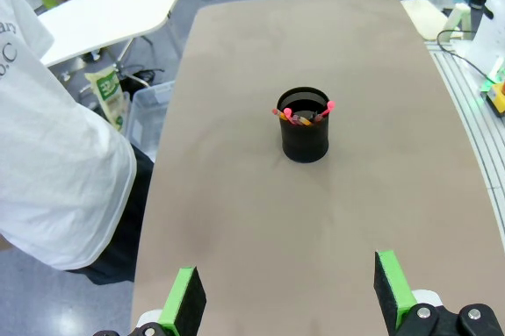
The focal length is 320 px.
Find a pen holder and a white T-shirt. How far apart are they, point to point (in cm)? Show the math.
Pen holder: pixel (305, 142), depth ≈ 49.1 cm
White T-shirt: pixel (68, 167), depth ≈ 49.8 cm
Gap in the image plane ≈ 43.5 cm
Depth gap = 49.8 - 49.1 = 0.7 cm
Total distance = √(gap in the image plane² + depth gap²) = √(43.5² + 0.7²) = 43.5 cm
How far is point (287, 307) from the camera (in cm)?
42.5
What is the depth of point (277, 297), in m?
0.433
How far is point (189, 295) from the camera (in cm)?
12.7
